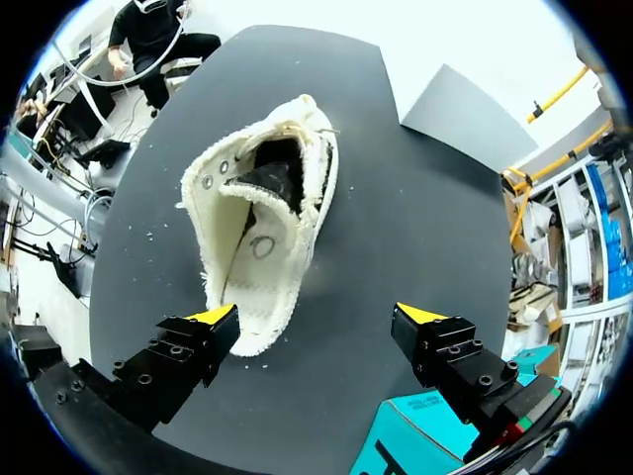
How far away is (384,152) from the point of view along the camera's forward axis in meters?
0.269

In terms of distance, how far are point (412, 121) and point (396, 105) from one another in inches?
2.24

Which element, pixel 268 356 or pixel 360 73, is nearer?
pixel 268 356

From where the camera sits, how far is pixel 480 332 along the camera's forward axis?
227 millimetres

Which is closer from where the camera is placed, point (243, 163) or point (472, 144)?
point (243, 163)

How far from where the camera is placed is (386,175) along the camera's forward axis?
0.847 ft

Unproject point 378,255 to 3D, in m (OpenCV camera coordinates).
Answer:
(0.068, 0.023, 0.228)

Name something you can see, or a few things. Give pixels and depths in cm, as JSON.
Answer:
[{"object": "sneaker", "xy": [263, 227], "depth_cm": 20.2}]

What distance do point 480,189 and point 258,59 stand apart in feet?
1.623

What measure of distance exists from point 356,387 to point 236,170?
248 mm

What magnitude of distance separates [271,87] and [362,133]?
6.52 inches

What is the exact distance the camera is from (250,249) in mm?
196

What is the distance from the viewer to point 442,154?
0.973 feet

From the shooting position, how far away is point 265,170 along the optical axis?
13.7 cm

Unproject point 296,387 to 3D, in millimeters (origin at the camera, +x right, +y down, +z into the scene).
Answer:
(-22, 159, 176)

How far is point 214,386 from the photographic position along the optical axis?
6.29 inches

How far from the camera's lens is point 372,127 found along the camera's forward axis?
0.914 ft
